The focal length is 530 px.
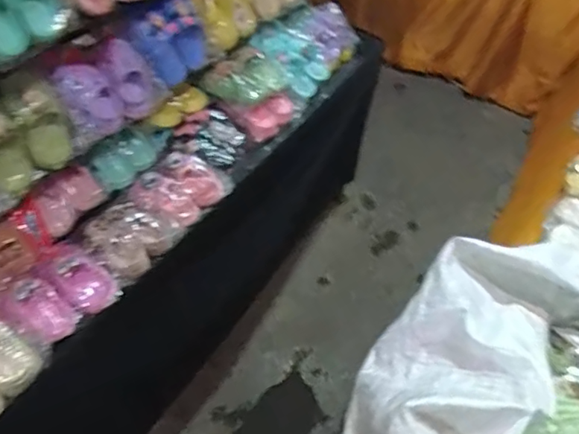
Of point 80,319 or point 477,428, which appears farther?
point 80,319

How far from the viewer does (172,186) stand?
1.07 m

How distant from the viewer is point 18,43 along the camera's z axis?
2.281 feet

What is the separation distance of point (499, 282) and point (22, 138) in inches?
29.94

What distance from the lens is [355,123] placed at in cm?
165.8

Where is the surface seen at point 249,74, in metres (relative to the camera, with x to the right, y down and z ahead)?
(-0.097, -0.343, 1.237)

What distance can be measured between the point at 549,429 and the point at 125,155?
87.1 centimetres

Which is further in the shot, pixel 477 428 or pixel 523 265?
pixel 523 265

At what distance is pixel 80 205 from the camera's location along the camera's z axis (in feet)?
3.29

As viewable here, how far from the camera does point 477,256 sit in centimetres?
75.1

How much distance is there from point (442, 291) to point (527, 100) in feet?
7.06

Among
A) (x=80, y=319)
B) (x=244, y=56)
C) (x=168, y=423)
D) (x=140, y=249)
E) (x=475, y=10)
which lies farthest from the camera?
(x=475, y=10)

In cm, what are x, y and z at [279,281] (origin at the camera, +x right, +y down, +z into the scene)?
(-3.9, 20.3, 173.6)

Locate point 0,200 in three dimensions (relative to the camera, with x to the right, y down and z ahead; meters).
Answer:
(-0.456, -0.025, 0.792)

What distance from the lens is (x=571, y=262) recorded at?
725mm

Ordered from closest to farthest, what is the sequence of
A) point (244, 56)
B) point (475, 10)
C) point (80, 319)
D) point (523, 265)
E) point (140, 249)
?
point (523, 265)
point (80, 319)
point (140, 249)
point (244, 56)
point (475, 10)

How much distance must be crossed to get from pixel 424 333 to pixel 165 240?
51.4 cm

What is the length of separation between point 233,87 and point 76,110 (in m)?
0.40

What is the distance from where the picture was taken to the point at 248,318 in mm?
1684

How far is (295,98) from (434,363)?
2.707ft

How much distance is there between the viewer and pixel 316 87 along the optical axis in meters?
1.39

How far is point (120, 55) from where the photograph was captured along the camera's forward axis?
3.142ft

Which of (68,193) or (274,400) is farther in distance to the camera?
(274,400)
